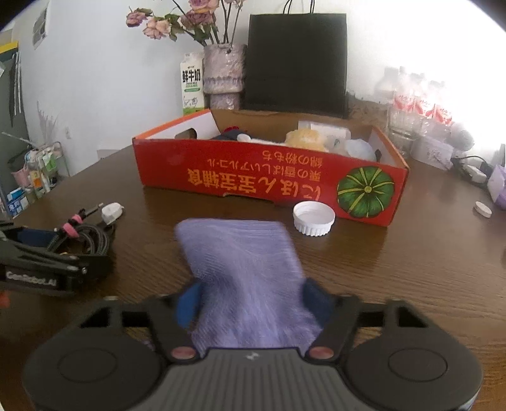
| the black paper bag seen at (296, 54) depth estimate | 0.44 meters |
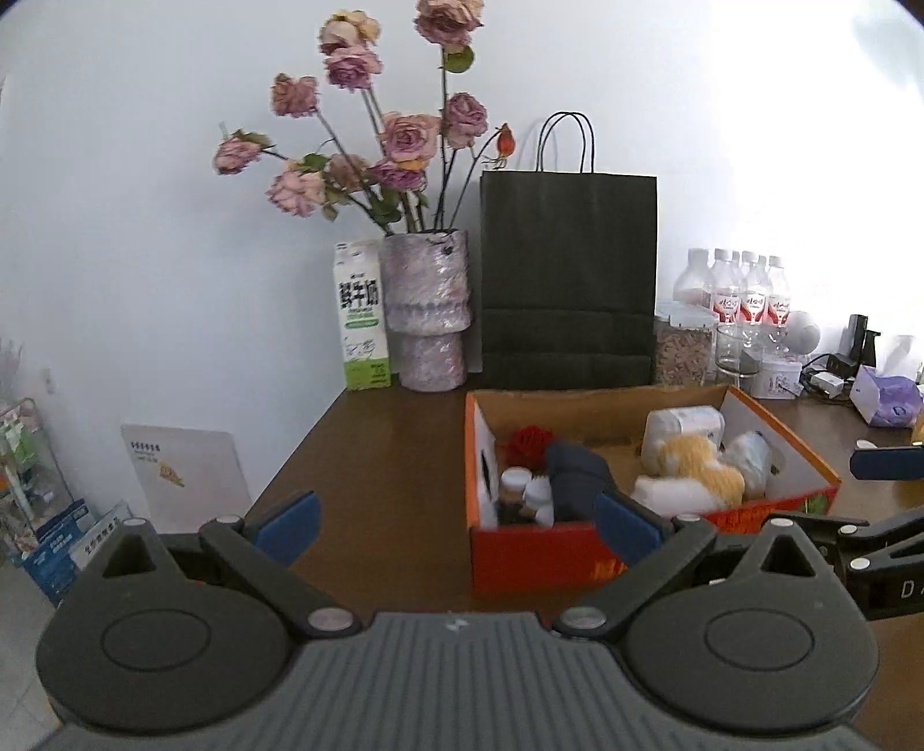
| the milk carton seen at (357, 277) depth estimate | 0.62 meters |
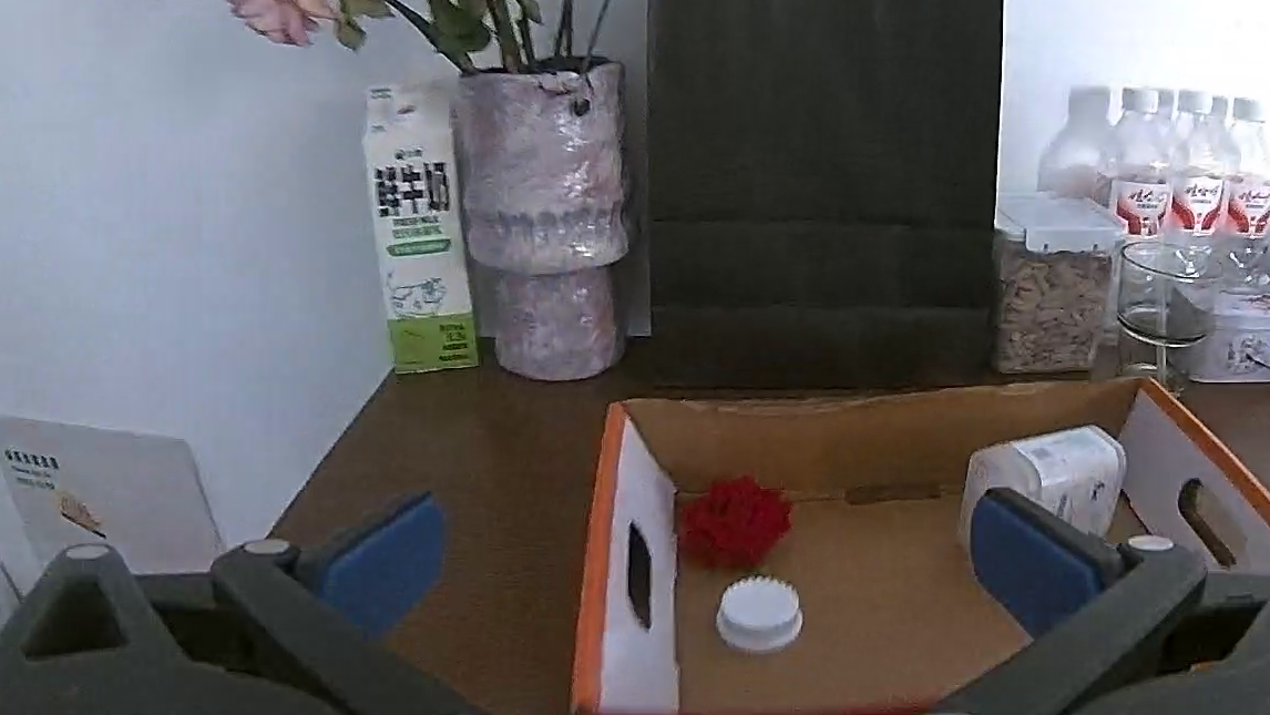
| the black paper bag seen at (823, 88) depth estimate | 0.56 meters |
